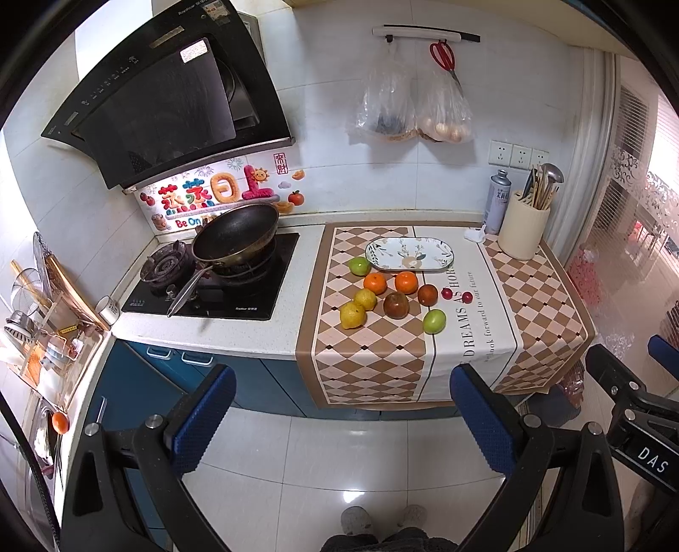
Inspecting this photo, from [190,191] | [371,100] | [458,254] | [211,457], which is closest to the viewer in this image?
[371,100]

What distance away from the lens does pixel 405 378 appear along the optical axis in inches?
25.16

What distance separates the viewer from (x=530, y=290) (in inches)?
25.53

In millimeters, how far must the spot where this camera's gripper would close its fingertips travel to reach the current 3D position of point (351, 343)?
488

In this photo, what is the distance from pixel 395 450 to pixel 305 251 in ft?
3.24

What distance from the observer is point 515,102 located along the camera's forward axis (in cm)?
54.5

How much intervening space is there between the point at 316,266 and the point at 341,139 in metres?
0.43

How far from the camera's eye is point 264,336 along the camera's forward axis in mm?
650

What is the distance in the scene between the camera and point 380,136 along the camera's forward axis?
26.36 inches

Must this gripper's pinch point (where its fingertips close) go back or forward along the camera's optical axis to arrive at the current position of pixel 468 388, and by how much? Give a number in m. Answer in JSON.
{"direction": "back", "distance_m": 0.034}

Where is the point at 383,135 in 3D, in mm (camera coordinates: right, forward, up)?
(118, 645, 437)

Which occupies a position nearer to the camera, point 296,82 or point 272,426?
point 296,82

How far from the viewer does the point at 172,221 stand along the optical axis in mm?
1014

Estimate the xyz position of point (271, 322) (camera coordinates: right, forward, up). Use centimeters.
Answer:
(-18.9, 67.9, -9.0)

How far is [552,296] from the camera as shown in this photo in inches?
24.38

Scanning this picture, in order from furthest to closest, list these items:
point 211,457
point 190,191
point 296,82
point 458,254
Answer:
point 211,457 → point 190,191 → point 458,254 → point 296,82

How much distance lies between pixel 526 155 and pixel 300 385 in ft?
3.71

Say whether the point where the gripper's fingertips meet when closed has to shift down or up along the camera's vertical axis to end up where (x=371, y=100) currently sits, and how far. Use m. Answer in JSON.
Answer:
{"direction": "up", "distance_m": 0.531}

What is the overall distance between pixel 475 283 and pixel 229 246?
31.97 inches

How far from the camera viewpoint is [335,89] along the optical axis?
2.043ft

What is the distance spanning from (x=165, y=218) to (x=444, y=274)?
1217 mm

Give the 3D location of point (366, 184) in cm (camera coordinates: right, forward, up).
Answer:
(8.8, 87.0, 36.8)

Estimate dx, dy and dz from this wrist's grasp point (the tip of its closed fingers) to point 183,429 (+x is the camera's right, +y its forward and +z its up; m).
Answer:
(-0.055, -0.062, -0.014)

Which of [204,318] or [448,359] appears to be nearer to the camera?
[448,359]

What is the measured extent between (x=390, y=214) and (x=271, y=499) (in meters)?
1.39

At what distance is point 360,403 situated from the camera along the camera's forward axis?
0.78 m

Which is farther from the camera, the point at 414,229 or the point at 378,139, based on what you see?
the point at 414,229
